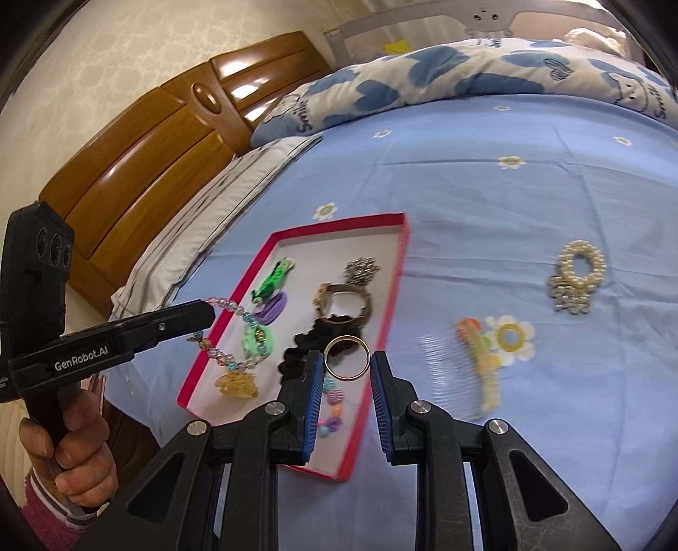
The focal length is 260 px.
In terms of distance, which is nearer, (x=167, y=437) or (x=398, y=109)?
(x=167, y=437)

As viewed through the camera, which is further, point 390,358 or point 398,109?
point 398,109

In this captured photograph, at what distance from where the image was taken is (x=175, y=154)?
0.72 meters

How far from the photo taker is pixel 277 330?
11.33 inches

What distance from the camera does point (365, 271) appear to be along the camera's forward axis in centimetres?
29.1

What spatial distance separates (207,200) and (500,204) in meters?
0.68

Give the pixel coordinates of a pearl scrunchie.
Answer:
[580, 276]

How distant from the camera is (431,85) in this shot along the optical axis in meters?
0.56

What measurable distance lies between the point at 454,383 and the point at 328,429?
0.10m

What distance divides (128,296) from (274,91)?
1.14 m

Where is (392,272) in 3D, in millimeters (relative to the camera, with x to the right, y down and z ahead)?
(51, -21, 279)

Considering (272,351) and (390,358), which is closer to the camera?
(390,358)

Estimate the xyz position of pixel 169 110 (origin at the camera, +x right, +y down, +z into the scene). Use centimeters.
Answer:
(-67.9, -69.9, 65.4)

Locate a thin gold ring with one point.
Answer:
(345, 337)

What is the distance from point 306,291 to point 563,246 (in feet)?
0.98

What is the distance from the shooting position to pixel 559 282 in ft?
0.59

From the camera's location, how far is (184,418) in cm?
24.8

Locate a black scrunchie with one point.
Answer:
(305, 343)

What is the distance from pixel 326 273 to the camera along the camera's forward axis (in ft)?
1.04

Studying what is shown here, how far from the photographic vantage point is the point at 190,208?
0.69m

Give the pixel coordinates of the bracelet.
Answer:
(231, 360)
